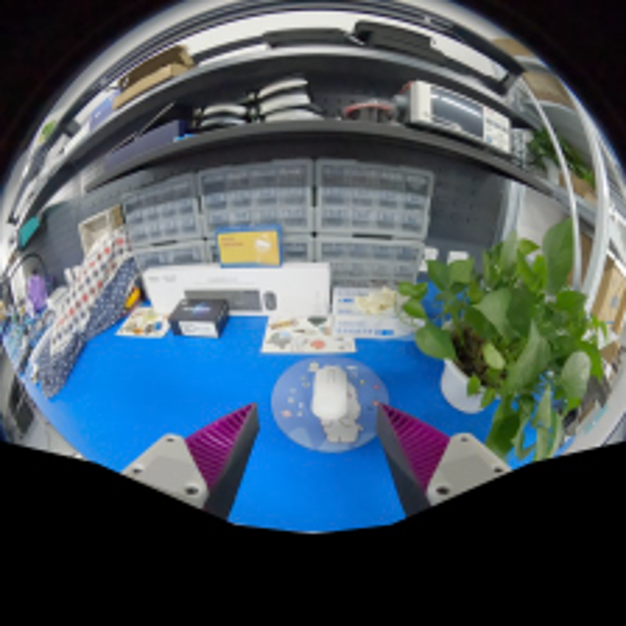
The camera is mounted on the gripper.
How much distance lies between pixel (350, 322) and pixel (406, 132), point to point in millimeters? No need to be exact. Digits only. 405
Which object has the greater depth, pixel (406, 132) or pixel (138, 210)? pixel (138, 210)
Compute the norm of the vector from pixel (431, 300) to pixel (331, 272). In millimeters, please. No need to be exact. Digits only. 334
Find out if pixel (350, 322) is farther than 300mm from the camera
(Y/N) Y
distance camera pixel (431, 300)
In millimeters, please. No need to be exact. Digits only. 696
